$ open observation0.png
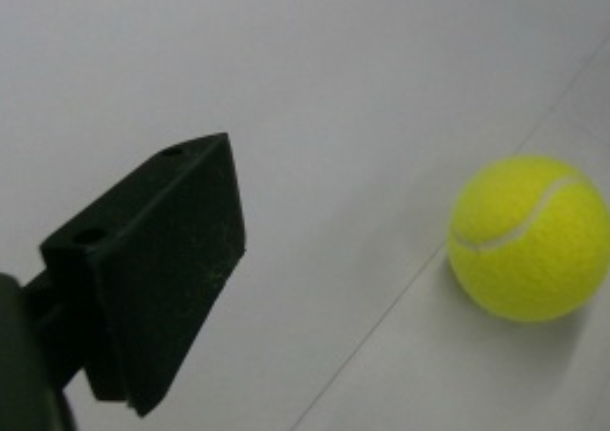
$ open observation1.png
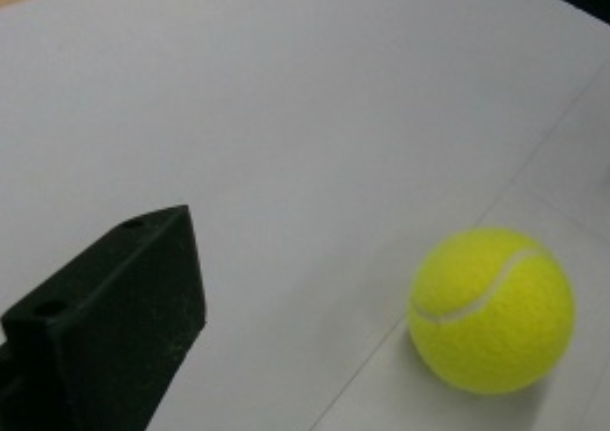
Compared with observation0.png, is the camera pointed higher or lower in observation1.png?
higher
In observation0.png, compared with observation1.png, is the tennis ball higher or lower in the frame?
higher
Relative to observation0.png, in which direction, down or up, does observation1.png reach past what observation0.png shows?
up
